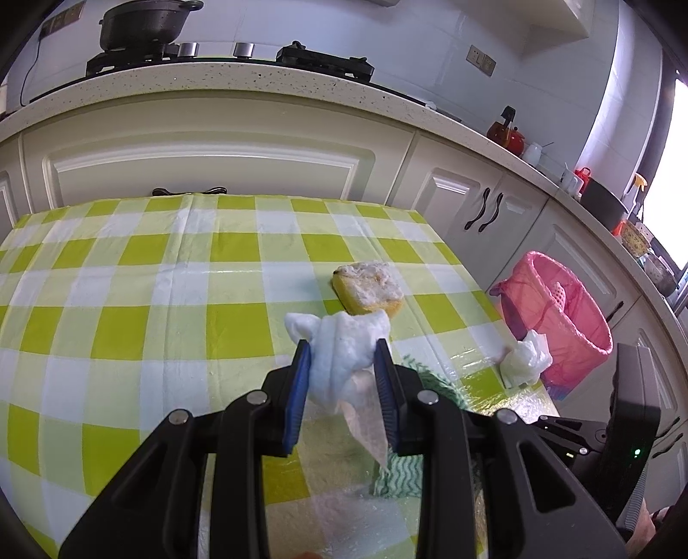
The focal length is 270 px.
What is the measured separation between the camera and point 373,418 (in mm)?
120

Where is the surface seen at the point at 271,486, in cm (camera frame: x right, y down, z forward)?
(-4.7, 13.4, 13.2)

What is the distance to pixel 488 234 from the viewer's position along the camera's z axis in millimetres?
692

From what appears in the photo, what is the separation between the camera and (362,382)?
119 mm

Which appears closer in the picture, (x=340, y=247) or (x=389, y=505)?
(x=389, y=505)

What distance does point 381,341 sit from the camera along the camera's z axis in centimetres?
11.9

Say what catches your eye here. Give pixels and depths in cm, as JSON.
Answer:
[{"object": "checked tablecloth", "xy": [128, 301], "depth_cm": 19.2}, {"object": "crumpled white tissue", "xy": [340, 352], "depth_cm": 11.7}]

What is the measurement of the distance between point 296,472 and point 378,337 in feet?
0.377

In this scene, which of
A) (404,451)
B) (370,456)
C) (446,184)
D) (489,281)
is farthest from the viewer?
(489,281)

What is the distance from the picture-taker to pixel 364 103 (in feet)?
1.066

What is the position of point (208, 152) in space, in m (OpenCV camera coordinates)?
(-0.204, -0.199, 0.330)

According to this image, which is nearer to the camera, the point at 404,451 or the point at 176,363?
the point at 404,451

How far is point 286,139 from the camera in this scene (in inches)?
14.21

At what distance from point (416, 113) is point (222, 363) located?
1.419 feet

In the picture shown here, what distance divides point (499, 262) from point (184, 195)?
940 mm

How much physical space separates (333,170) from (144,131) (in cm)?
32.3

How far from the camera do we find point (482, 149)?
43.4cm

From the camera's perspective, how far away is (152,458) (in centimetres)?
4.8
